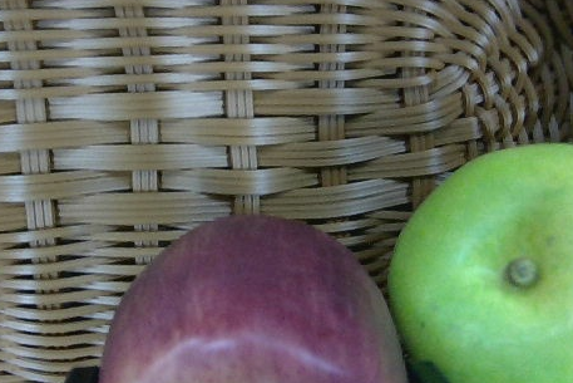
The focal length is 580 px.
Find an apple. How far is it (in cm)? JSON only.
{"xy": [252, 359], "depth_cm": 11.9}
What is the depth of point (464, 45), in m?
0.196
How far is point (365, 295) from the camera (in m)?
0.143
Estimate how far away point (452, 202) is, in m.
0.164
